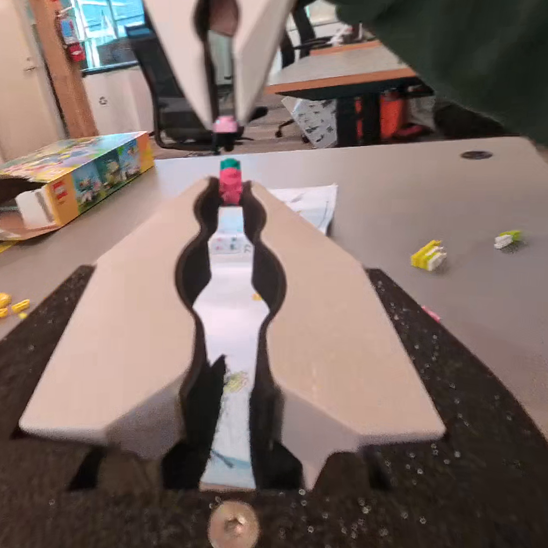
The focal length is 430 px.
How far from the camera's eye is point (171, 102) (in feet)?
7.33

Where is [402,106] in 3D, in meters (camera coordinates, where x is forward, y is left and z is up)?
(2.997, -0.868, 1.179)

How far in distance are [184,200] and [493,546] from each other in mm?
93

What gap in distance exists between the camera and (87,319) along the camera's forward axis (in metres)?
0.08

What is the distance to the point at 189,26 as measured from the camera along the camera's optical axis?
0.15 meters

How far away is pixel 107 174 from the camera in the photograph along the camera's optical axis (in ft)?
1.96

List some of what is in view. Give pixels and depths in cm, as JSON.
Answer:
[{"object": "box", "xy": [54, 186], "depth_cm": 50.0}]

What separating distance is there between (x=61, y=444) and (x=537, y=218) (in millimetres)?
427

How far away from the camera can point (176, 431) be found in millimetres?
74

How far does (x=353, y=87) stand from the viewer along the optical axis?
1638mm

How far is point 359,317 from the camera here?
8.7 cm

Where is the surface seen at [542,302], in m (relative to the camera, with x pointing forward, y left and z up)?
(0.299, -0.167, -0.015)

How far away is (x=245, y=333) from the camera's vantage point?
0.957 ft
